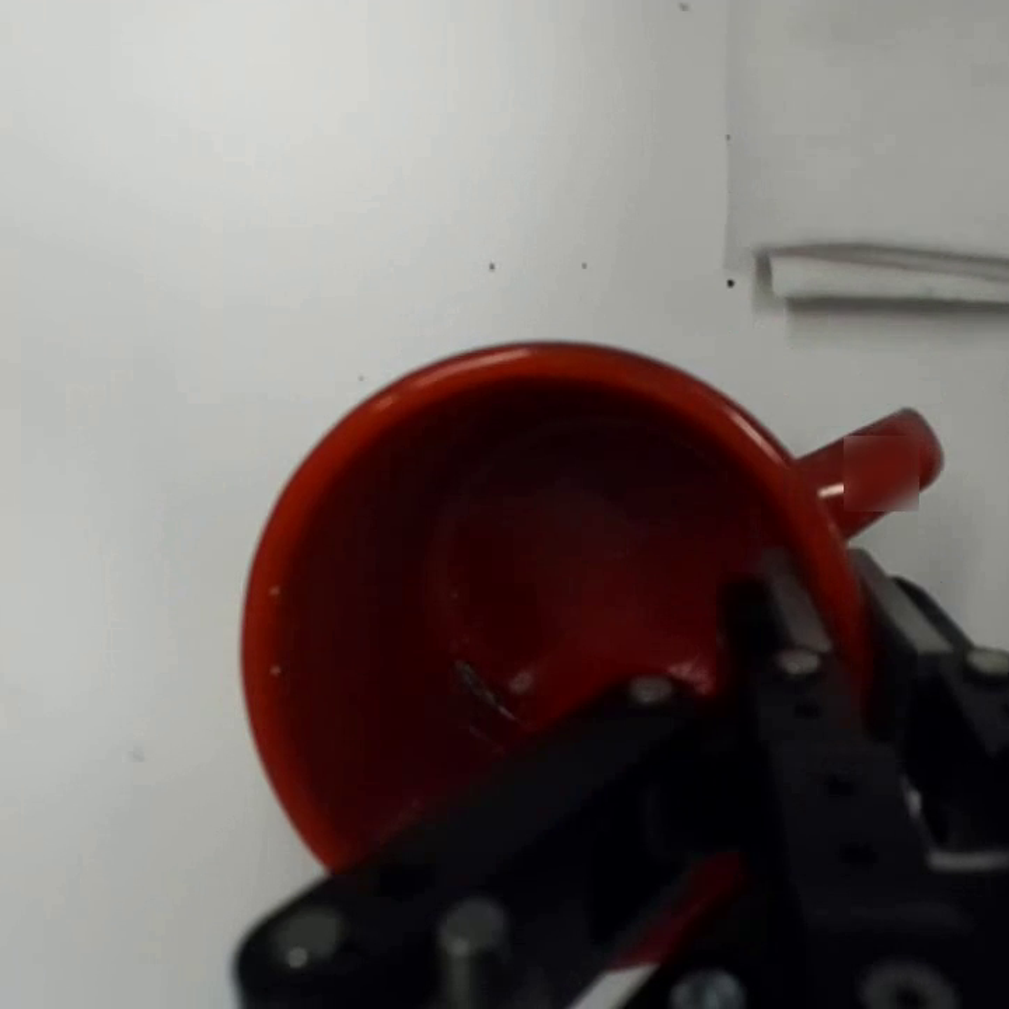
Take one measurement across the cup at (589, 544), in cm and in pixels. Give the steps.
Real span ≈ 12.6 cm
Edges: (242, 666), (926, 426)
Span in pixels = √((926 − 242)² + (666 − 426)²) = 725 px
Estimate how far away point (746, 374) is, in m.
0.24
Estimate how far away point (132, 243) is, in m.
0.24
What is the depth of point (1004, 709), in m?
0.12
